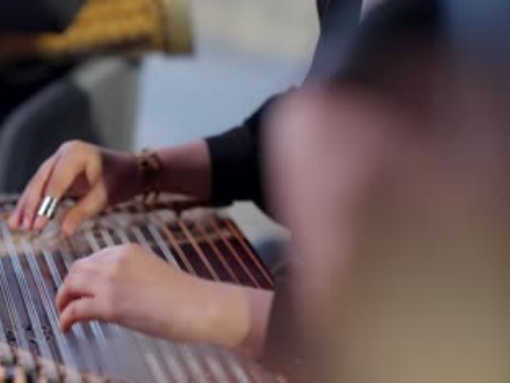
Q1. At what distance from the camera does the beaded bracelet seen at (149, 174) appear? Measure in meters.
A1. 1.817 m

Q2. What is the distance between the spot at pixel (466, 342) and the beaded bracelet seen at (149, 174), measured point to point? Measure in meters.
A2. 0.645 m

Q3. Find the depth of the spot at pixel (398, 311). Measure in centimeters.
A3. 126.2 cm

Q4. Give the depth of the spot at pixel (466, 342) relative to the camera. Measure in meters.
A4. 1.262 m

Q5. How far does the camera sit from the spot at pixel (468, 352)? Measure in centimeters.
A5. 126.4 cm

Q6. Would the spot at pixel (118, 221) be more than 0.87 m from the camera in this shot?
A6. yes

